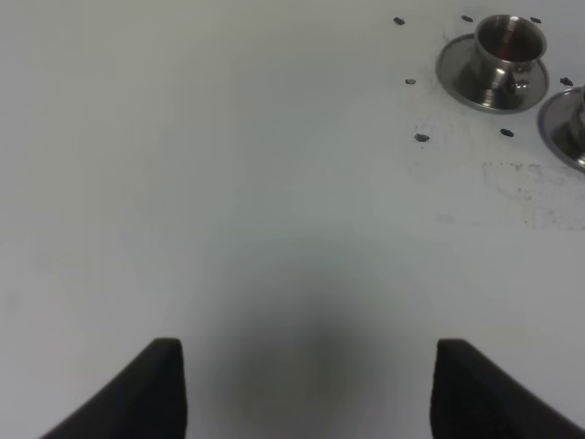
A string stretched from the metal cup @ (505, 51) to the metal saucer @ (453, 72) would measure 4.3 cm.
